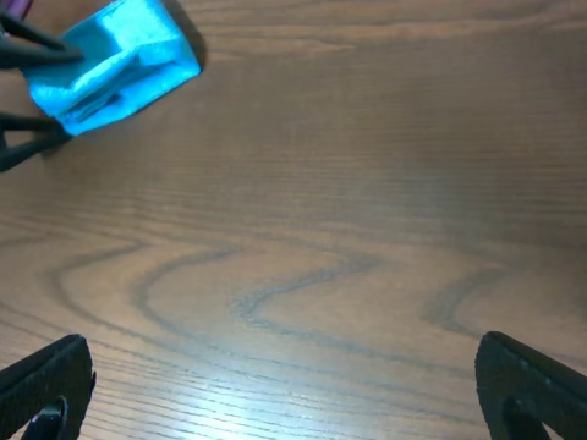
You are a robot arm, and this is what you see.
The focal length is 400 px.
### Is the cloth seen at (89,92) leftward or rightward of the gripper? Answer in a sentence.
The lateral correction needed for the cloth seen at (89,92) is to the left.

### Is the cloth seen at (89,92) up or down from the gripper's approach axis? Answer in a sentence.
To aim directly at the cloth seen at (89,92), the end effector must shift, in its own frame, up.

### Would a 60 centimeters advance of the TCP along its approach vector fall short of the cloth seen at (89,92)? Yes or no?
no

